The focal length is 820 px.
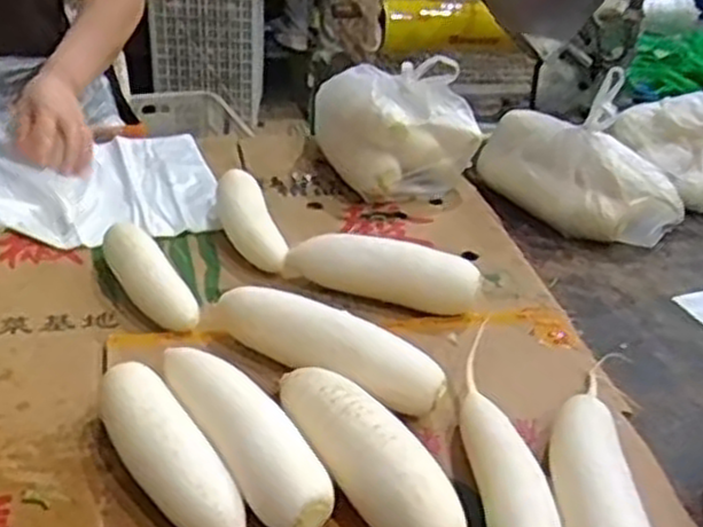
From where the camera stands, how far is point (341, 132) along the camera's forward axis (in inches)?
44.31

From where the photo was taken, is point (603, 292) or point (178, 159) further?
point (178, 159)

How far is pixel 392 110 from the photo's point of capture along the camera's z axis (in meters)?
1.097

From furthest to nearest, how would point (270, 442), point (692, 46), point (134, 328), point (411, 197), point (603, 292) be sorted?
point (692, 46) > point (411, 197) > point (603, 292) > point (134, 328) > point (270, 442)

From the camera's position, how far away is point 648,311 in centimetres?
98.5

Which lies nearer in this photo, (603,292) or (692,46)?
(603,292)

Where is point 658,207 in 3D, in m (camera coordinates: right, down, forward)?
(0.409, -0.074, 1.092)

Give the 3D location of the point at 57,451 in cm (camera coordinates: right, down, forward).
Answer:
(-25.3, 16.3, 70.4)

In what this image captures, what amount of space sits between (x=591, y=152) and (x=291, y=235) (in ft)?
1.336

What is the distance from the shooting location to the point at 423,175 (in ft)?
3.777

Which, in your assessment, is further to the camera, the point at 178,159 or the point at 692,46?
the point at 692,46

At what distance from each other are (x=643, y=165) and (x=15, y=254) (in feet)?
2.698

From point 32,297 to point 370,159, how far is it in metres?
0.465

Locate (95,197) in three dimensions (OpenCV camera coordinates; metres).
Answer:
(-0.327, -0.084, 1.059)

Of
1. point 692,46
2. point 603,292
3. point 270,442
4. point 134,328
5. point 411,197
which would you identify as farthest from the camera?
point 692,46

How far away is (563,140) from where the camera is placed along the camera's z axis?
3.571ft

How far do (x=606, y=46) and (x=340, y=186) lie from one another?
53.7cm

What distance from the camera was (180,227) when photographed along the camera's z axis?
1.038m

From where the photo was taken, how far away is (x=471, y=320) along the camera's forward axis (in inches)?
35.44

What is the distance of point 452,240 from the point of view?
1.080m

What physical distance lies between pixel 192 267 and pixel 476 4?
27.75 inches

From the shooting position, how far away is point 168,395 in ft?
2.293

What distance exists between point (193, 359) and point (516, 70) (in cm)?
98.0
